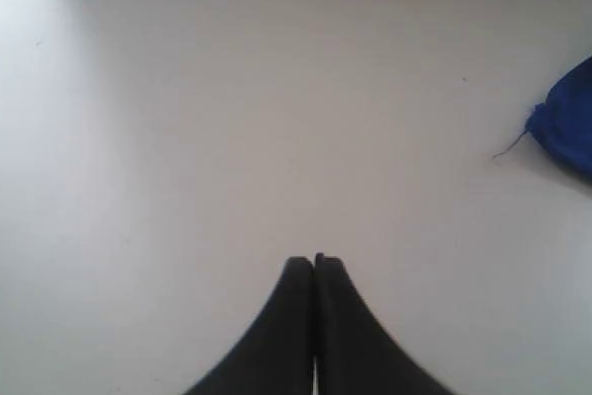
- depth of the towel at (590, 134): 326mm
- L/R of the towel at (590, 134) w.r.t. gripper: right
